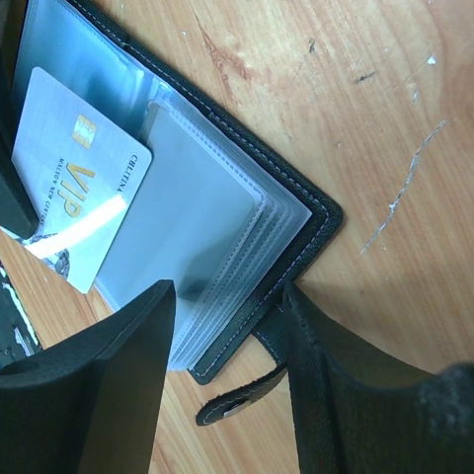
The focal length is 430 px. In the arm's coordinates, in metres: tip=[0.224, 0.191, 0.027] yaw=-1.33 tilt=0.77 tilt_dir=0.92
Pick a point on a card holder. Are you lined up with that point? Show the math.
Card holder: pixel (75, 43)
Where the gripper would land if it went straight down: (225, 290)
Error right in the image ≈ -0.069 m
Error up in the image ≈ 0.085 m
Image right, in the arm's axes = (cos(yaw), sin(yaw)) = (cos(-1.33), sin(-1.33)) = (0.238, -0.971)
Image up, in the arm's axes = (-sin(yaw), cos(yaw)) = (0.971, 0.238)
Move = error right × image right + error up × image up = -0.069 × (0.238, -0.971) + 0.085 × (0.971, 0.238) = (0.066, 0.087) m
New position = tip + move = (0.224, 0.191) + (0.066, 0.087) = (0.290, 0.278) m
Length of the move = √(0.066² + 0.087²) = 0.109 m
Lined up (within 0.02 m)? 0.109 ≥ 0.02, so no
